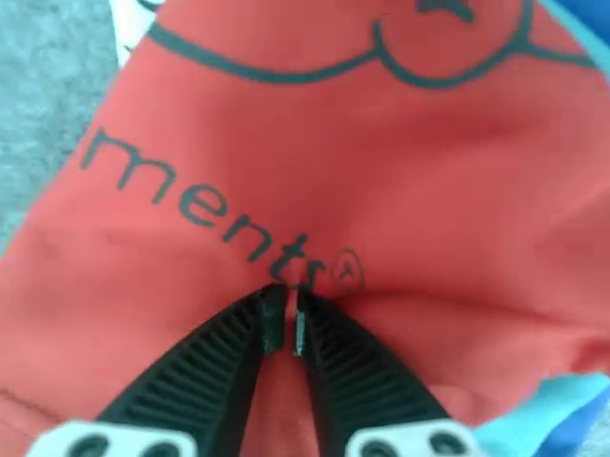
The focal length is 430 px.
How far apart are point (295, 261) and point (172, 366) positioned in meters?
0.044

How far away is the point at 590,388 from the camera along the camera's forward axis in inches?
4.73

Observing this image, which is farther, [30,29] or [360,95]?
[30,29]

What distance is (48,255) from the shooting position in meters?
0.121

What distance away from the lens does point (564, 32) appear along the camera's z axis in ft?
0.330

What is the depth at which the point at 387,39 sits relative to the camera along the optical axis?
0.097 meters

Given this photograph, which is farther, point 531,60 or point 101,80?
point 101,80

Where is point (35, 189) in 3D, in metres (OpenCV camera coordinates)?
(-0.096, -0.013, 0.148)

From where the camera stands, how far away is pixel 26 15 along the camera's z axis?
12.6cm

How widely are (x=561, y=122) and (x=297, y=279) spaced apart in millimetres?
79

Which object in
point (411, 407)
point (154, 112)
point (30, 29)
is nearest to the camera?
point (411, 407)

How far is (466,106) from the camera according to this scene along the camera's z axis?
0.330ft

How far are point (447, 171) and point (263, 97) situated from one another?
0.048 metres

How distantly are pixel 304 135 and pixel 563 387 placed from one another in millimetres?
100

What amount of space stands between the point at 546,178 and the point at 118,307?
120 mm

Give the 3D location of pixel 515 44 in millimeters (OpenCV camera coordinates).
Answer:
(47, -43, 101)

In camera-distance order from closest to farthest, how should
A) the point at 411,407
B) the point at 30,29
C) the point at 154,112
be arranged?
the point at 411,407, the point at 154,112, the point at 30,29

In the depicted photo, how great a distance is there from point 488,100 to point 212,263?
3.30 inches

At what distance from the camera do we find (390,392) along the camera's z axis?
8.8 cm

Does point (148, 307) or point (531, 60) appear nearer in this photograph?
point (531, 60)

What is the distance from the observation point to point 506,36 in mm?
100

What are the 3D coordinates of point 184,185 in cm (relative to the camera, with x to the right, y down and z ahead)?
(-3.5, -1.2, 11.4)

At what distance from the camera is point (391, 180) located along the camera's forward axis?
0.108 m
